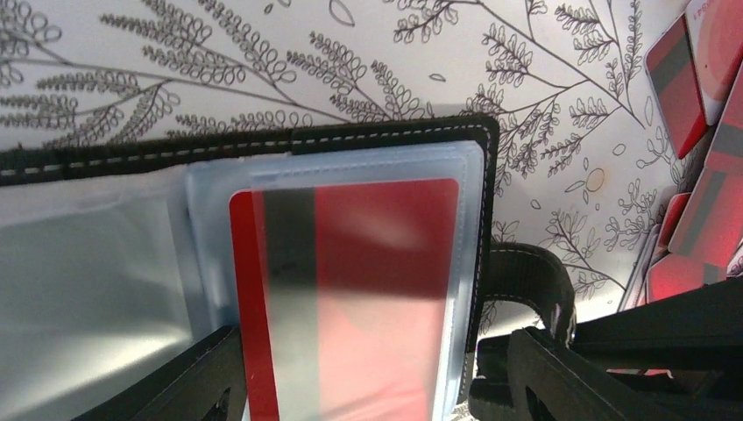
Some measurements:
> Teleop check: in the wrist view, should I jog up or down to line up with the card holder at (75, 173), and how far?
47 millimeters up
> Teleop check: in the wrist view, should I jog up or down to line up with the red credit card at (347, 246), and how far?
25 millimeters up
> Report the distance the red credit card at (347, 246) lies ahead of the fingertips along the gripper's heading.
~7 millimeters
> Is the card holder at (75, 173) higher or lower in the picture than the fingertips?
higher
